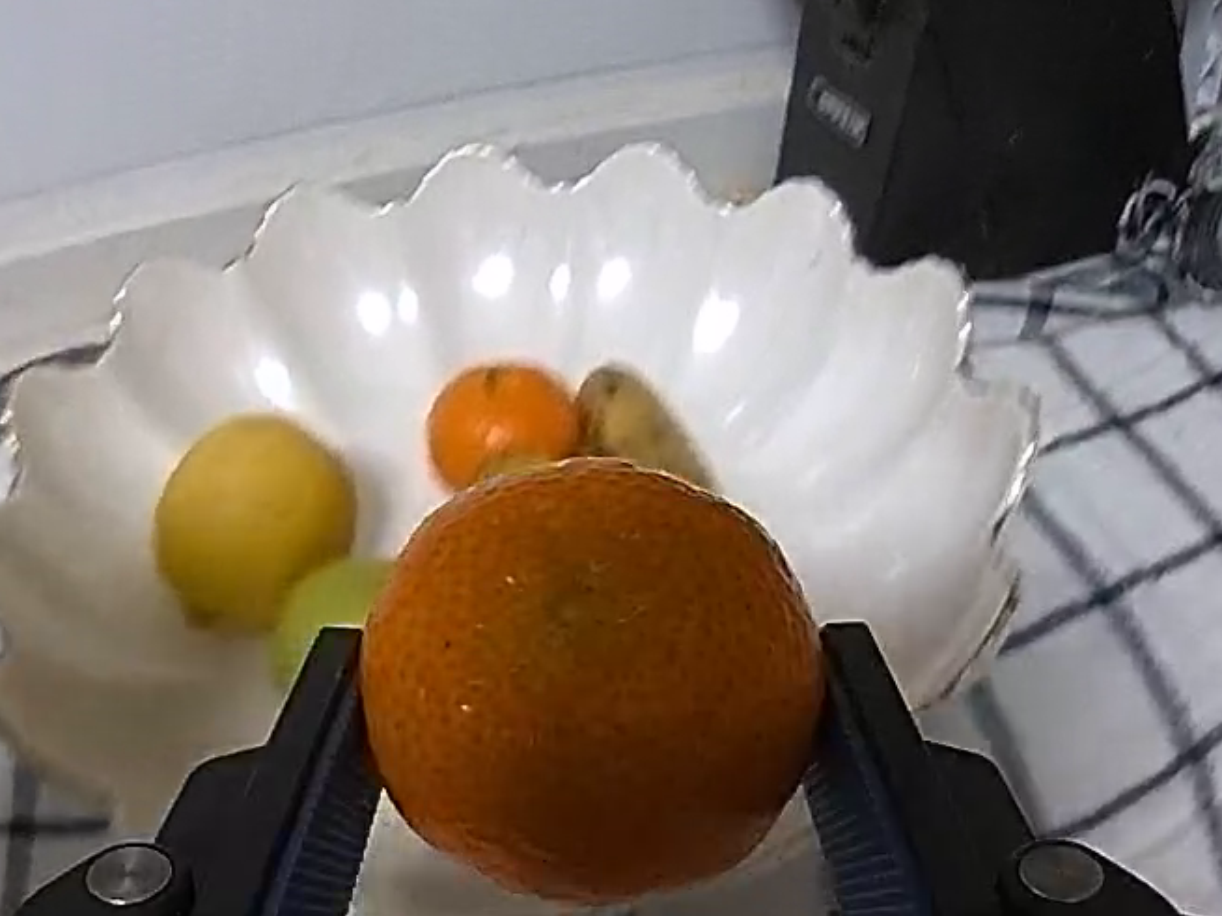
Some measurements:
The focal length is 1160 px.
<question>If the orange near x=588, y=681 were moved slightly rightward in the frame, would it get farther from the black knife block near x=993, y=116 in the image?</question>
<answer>No</answer>
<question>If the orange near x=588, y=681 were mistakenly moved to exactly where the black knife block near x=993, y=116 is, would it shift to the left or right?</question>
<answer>Right</answer>
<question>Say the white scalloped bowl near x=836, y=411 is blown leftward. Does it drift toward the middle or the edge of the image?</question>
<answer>The middle</answer>
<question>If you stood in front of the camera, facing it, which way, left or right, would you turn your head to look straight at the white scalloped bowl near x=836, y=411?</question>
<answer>Left</answer>
